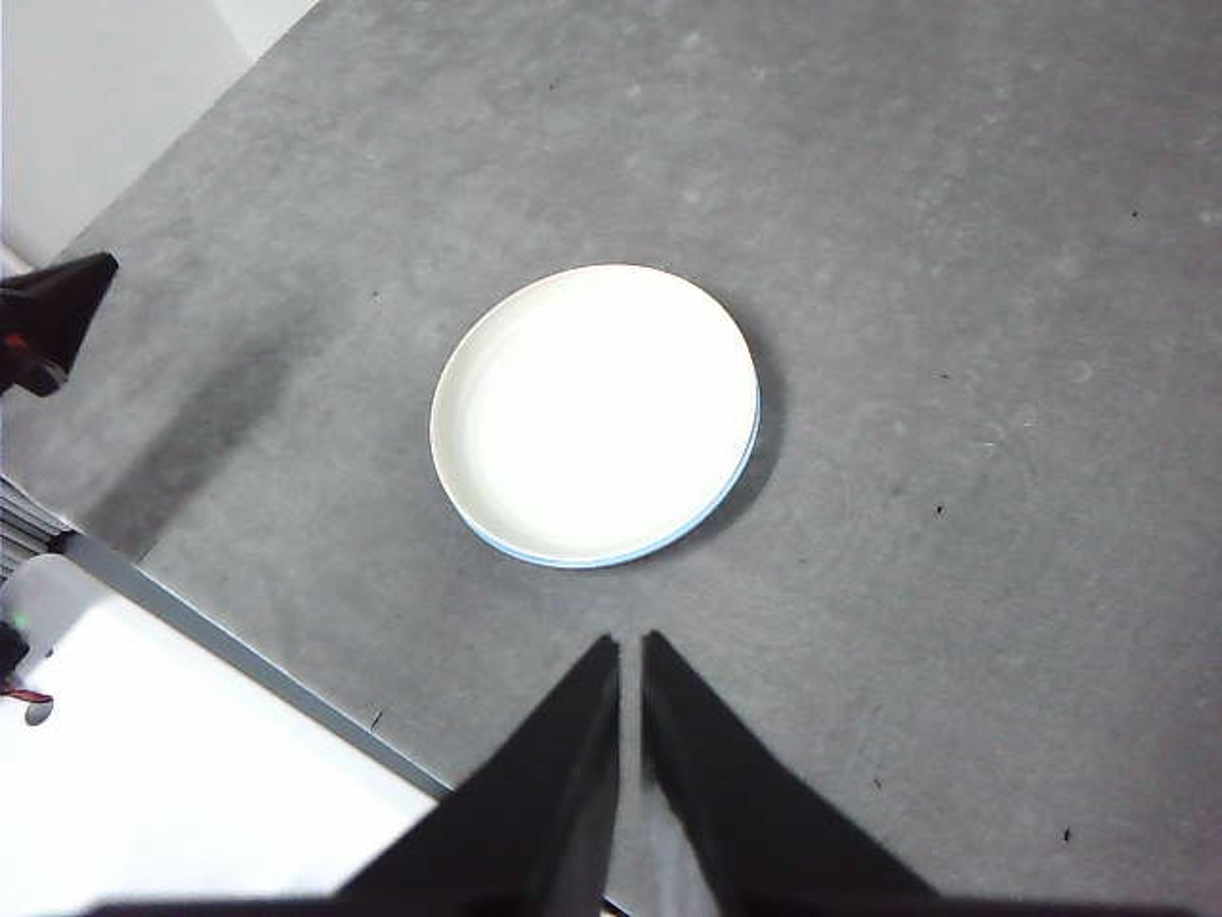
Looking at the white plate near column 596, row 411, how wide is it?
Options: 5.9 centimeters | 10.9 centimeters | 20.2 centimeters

20.2 centimeters

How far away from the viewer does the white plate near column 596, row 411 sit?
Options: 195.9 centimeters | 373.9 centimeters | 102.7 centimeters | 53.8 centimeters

53.8 centimeters

